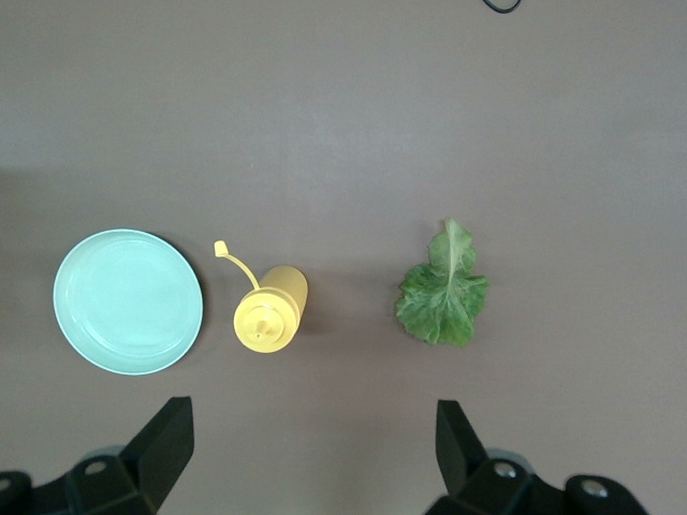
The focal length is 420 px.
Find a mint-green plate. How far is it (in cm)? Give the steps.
Pixel: (127, 297)
Edges: (54, 302), (202, 302)
Size in the image = 202 - 54 = 148 px
Actual size ≈ 19.5 cm
Depth = focal length · actual size / size in the image = 420 · 19.5 / 148 = 55.3 cm
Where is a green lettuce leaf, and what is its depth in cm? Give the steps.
Pixel: (440, 303)
Edges: (425, 342), (465, 230)
Size in the image = √((465 - 425)² + (342 - 230)²) = 119 px
Actual size ≈ 16.0 cm
Depth = focal length · actual size / size in the image = 420 · 16.0 / 119 = 56.5 cm
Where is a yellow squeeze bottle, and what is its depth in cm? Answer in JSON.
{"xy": [268, 315], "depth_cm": 39.4}
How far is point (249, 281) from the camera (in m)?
0.56
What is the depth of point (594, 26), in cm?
51.3
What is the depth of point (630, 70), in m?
0.52
